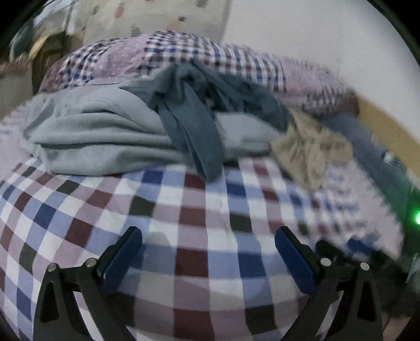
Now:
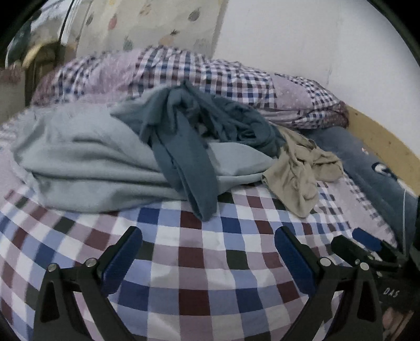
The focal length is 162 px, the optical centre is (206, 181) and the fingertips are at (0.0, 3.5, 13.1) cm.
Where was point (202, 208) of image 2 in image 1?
[206, 170]
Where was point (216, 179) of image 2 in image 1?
[222, 144]
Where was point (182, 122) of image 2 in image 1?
[190, 92]
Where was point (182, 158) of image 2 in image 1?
[188, 123]
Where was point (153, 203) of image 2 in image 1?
[158, 166]
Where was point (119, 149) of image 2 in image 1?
[126, 116]
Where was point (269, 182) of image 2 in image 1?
[276, 153]
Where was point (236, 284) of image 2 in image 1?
[238, 246]
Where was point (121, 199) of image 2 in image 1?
[126, 161]
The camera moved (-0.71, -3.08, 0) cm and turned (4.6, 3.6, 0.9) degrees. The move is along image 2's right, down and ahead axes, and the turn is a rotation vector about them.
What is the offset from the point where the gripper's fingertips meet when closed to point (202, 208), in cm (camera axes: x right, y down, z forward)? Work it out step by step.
Same point in image 1: (206, 170)
Lens distortion: small
Without the rotation = (206, 170) rotated by (-4.6, -3.6, -0.9) degrees = (196, 183)
Shift in y = 183 - 208 = -25 px
Pixels from centre = 183 - 181 = 2 px
Depth = (focal length * move down - pixels from centre * move ahead) / shift = (162 * (-3.08) - 2 * 0) / (-25) = (-498.96 - 0) / (-25) = -498.96 / (-25) = 20.0 cm
Right of the camera = (x - centre x) * depth / focal length = (202 - 206) * 20.0 / 162 = -0.5 cm
Down from the camera = (y - centre y) * depth / focal length = (208 - 181) * 20.0 / 162 = 3.3 cm
From the fingertips = (right, down, depth) - fingertips = (-0.5, 3.3, 20.0) - (0.0, 3.5, 13.1) = (-0.5, -0.2, 6.9) cm
Would the fingertips close on that exact spot? no
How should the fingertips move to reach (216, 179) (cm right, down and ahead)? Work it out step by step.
Same point in image 1: (222, 144)
Lens distortion: small
Without the rotation = (222, 144) rotated by (-4.6, -3.6, -0.9) degrees = (211, 157)
Shift in y = 157 - 179 = -22 px
Pixels from centre = 157 - 181 = -24 px
Depth = (focal length * move down - pixels from centre * move ahead) / shift = (162 * (-3.08) - (-24) * 0) / (-22) = (-498.96 - 0) / (-22) = -498.96 / (-22) = 22.7 cm
Right of the camera = (x - centre x) * depth / focal length = (216 - 206) * 22.7 / 162 = 1.4 cm
Down from the camera = (y - centre y) * depth / focal length = (179 - 181) * 22.7 / 162 = -0.3 cm
From the fingertips = (right, down, depth) - fingertips = (1.4, -0.3, 22.7) - (0.0, 3.5, 13.1) = (1.4, -3.8, 9.6) cm
Would the fingertips close on that exact spot? no
